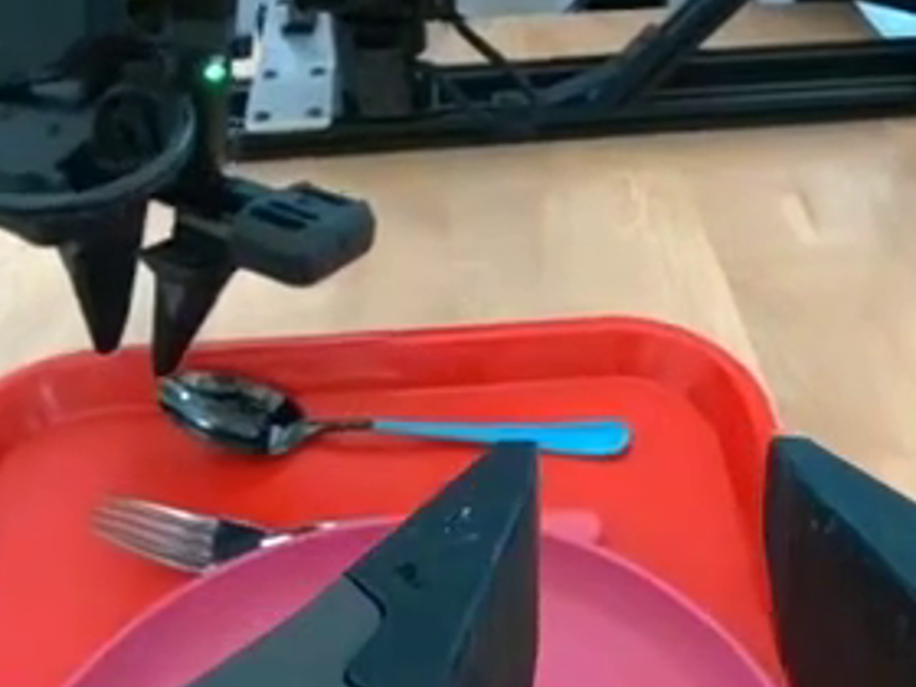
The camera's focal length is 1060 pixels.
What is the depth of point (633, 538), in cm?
41.9
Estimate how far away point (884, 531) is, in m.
0.083
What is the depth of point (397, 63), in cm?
63.2
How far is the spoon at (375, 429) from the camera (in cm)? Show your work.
Actual size ≈ 19.3 cm
Endpoints: (162, 405), (614, 457)
Size in the image = √((614 − 162)² + (457 − 405)²) = 455 px
Depth = focal length × actual size / size in the image = 1060 × 19.3 / 455 = 45.0 cm
